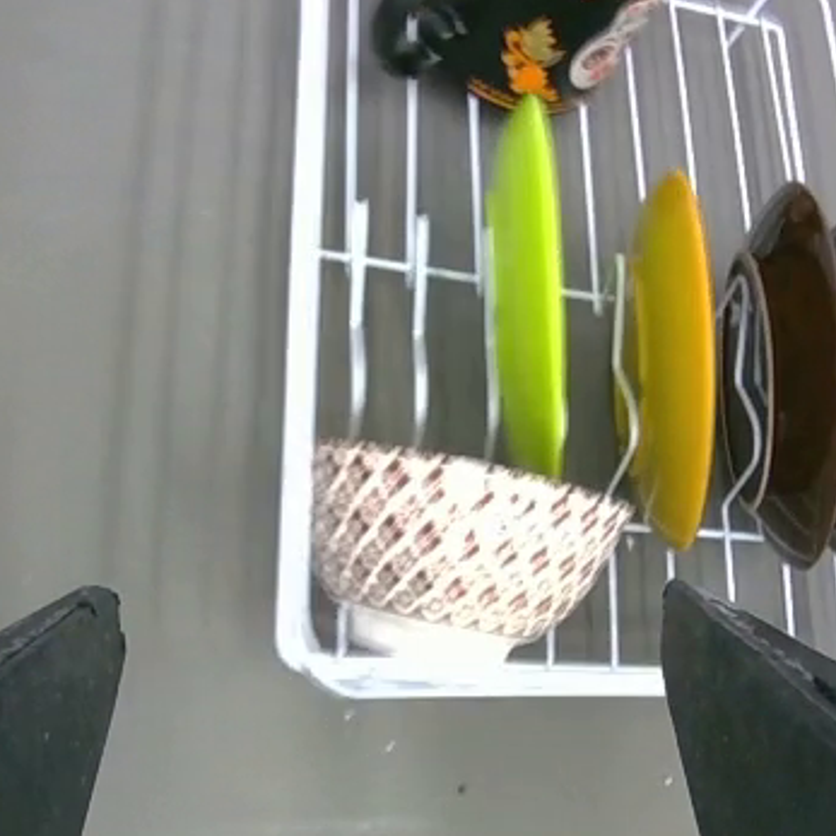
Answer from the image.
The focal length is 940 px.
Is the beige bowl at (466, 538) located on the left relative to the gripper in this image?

no

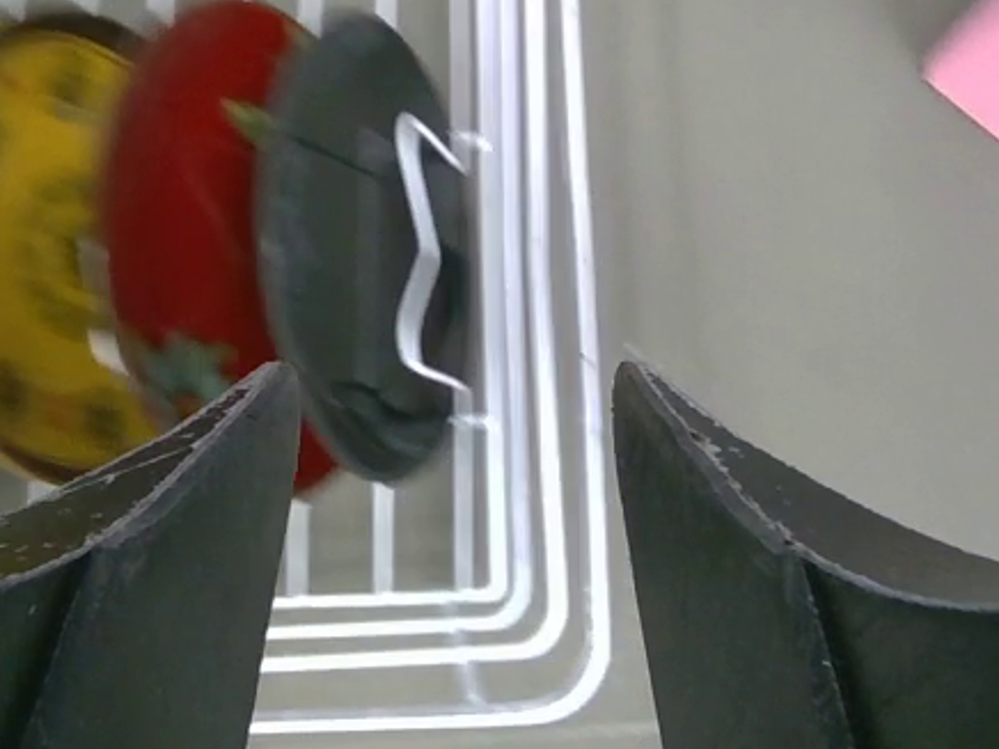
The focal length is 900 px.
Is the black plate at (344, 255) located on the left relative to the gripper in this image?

yes

